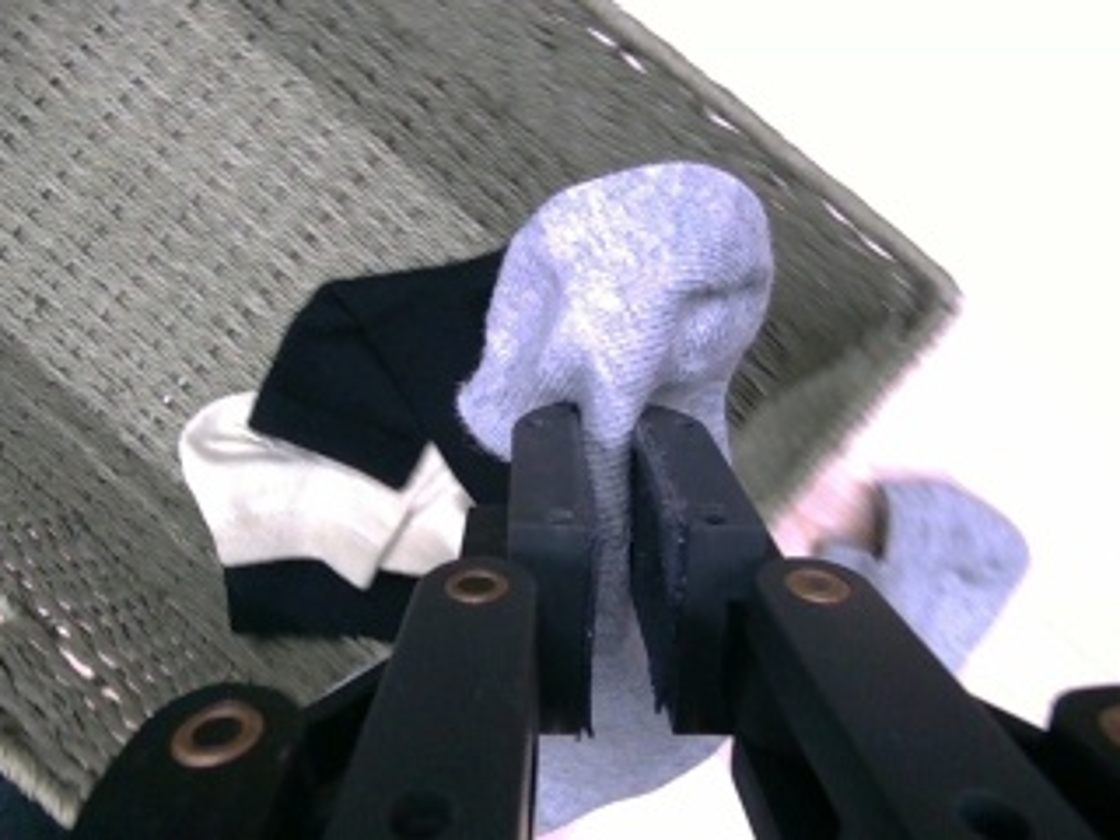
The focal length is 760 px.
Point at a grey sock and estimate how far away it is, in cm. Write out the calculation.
Location: (946, 572)
Edges: (883, 510), (1000, 611)
Apparent size = √((1000 - 883)² + (611 - 510)²) = 155 px
Real size ≈ 6.2 cm
Depth = focal length · real size / apparent size = 760 · 6.2 / 155 = 30.4 cm
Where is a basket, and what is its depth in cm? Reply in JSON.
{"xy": [96, 183], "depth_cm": 32.1}
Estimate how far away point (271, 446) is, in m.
0.30
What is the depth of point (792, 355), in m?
0.29
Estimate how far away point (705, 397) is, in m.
0.13
